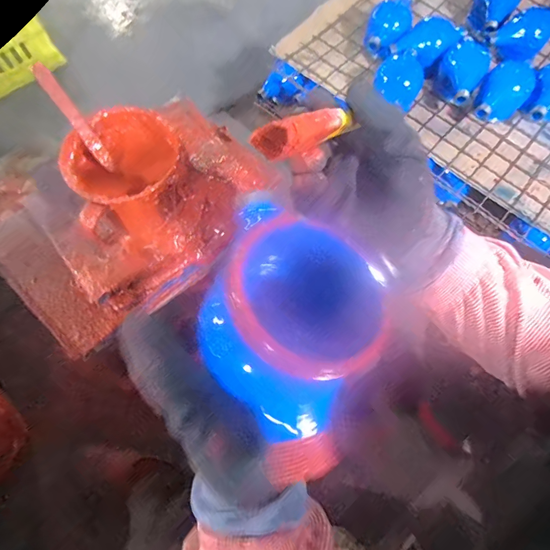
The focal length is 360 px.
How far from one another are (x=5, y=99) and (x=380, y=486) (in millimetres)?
1247

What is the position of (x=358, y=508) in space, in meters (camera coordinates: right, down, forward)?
(0.148, 0.416, 0.643)

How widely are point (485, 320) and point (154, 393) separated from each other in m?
0.244

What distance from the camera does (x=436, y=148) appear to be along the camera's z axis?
2.157ft

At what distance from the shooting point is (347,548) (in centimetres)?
60.1

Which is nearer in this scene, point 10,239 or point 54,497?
point 10,239

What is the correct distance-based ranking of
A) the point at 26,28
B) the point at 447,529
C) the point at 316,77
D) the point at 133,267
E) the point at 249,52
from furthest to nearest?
the point at 249,52 > the point at 26,28 > the point at 316,77 > the point at 447,529 > the point at 133,267

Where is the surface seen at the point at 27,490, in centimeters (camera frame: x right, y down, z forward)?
(-43.6, 38.0, 63.5)

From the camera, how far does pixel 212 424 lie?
0.603 feet

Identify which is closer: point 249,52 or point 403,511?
point 403,511

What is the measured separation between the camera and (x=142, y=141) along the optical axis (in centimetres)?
45.8

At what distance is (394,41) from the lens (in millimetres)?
683

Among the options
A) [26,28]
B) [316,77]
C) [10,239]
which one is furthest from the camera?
[26,28]

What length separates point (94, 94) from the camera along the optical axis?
94.7 centimetres

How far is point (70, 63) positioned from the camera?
933 millimetres

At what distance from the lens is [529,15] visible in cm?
69.7

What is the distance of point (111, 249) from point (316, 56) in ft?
1.866

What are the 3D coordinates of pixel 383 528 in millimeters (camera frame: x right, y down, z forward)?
(190, 443, 630)

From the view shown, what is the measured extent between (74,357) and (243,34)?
986 millimetres

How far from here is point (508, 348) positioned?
0.281m

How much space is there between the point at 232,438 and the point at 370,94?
22.9cm

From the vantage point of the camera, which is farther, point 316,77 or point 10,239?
point 316,77

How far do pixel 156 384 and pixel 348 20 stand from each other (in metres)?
0.861
